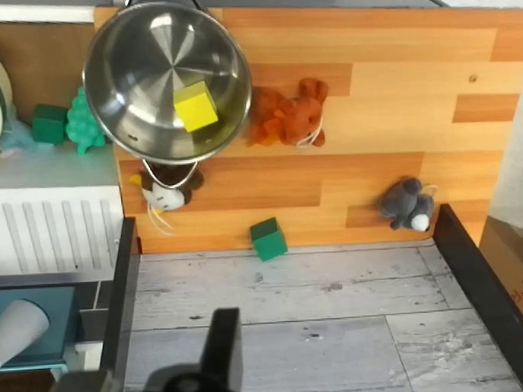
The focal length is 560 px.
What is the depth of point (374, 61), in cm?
51.9
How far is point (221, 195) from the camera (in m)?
0.579
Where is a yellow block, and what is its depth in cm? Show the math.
Location: (196, 106)
Edges: (185, 87), (201, 128)
Apparent span = √((201 − 185)² + (128 − 87)²) = 44 px
Real span ≈ 3.9 cm
Depth = focal length × real span / apparent span = 560 × 3.9 / 44 = 49.6 cm
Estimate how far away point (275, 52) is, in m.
0.502
